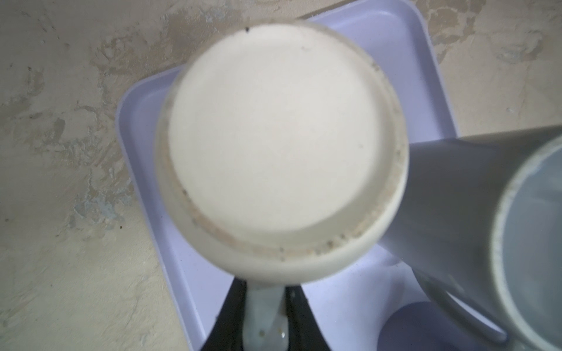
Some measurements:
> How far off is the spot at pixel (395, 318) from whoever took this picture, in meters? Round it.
0.17
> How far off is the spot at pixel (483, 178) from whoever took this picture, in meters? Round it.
0.07
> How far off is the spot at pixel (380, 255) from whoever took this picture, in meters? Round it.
0.18
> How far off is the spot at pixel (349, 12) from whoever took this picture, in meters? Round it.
0.17
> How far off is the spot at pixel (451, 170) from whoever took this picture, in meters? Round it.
0.08
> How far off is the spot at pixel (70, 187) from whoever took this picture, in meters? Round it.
0.18
